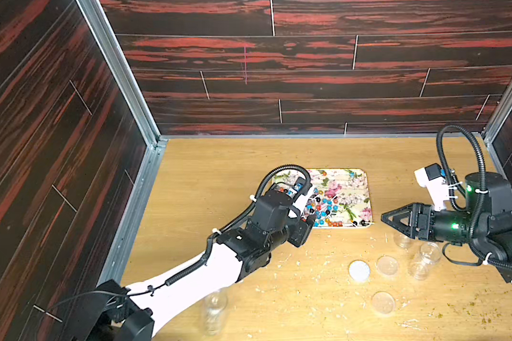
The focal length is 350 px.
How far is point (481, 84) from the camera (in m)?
1.09
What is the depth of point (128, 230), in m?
1.02
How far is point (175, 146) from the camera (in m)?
1.21
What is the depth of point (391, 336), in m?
0.82
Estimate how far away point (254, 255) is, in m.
0.60
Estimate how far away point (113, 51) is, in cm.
96.3
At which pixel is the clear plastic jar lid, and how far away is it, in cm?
(387, 266), 92.6 cm
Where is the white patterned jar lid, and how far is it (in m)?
(359, 271), 0.907 m
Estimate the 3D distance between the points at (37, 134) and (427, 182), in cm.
79.7
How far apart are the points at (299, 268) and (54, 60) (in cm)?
75.4
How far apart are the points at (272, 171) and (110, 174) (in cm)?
62.5
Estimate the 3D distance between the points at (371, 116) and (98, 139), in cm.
81.8
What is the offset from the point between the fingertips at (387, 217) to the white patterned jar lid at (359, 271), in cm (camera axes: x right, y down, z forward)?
-2.8, 16.7, 18.4
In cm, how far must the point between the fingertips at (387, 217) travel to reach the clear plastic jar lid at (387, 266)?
26.1
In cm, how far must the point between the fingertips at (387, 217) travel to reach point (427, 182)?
11.3
